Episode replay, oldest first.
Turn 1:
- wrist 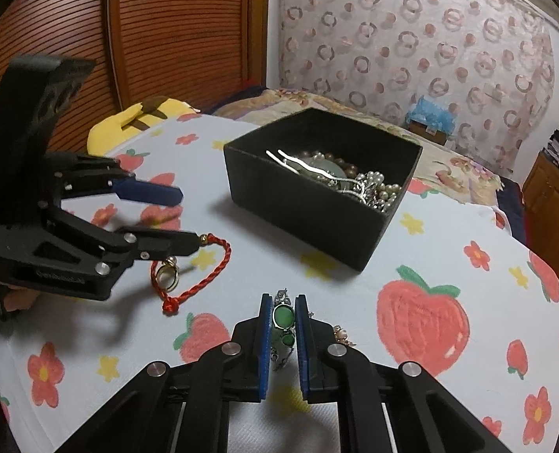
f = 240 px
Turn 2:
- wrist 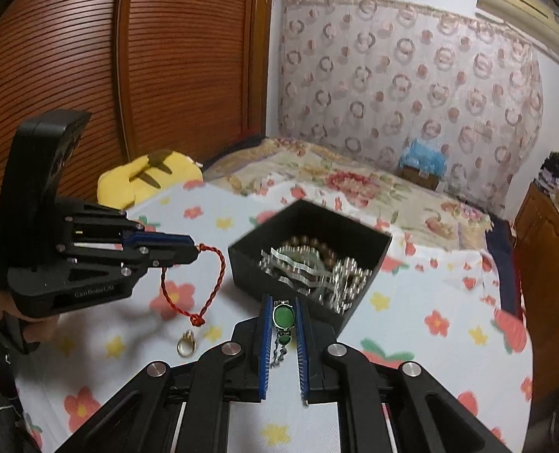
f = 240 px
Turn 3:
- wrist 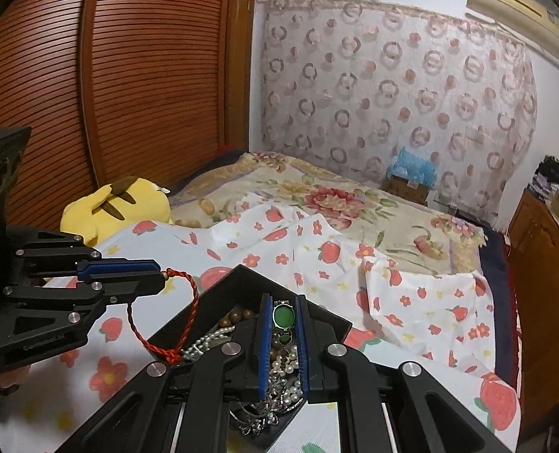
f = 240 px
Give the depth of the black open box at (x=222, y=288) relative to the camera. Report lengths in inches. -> 9.0 inches
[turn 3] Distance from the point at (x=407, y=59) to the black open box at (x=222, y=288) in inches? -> 76.6 inches
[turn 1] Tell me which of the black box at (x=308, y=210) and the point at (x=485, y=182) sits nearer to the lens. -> the black box at (x=308, y=210)
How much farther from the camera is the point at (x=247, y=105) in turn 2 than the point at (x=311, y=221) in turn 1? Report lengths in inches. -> 43.2 inches
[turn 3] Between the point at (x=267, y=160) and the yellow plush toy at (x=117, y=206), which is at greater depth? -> the point at (x=267, y=160)
